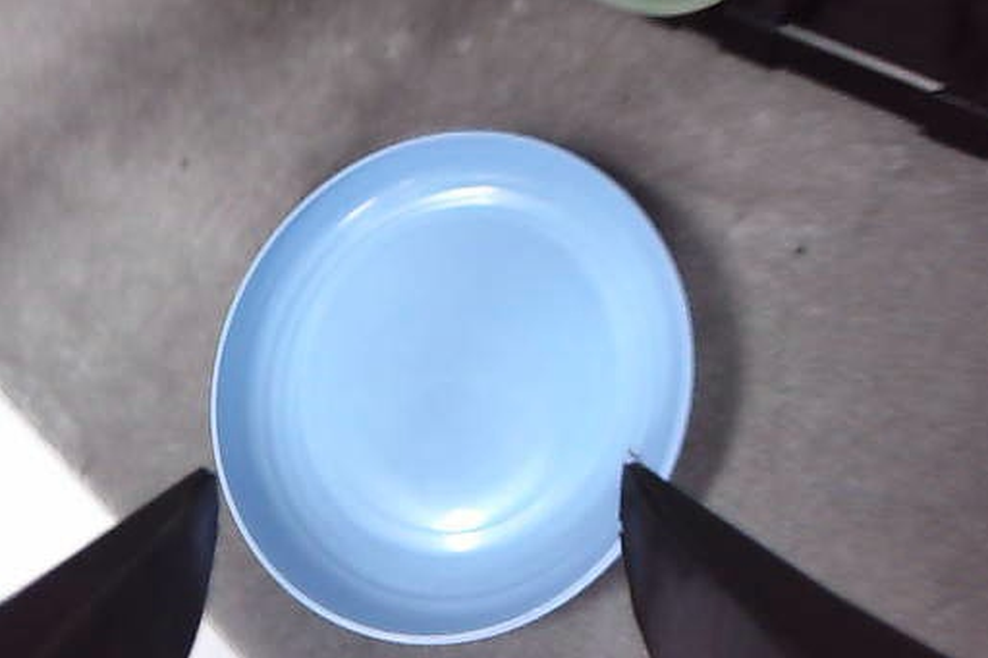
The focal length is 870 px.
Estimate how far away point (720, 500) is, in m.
0.303
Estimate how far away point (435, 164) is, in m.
0.371
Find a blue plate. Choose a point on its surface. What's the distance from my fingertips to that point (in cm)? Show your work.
Where the fingertips would meet: at (421, 496), depth ≈ 12.3 cm
Blue plate: at (456, 377), depth ≈ 35.2 cm
Ahead = object depth − fingertip depth = 35.2 − 12.3 = 22.9 cm
Right of the fingertips ≈ 1.6 cm
Down from the fingertips ≈ 0.7 cm
Total distance = √(ahead² + right² + down²) = √(22.9² + 1.6² + 0.7²) = 23.0 cm
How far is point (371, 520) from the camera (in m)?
0.347
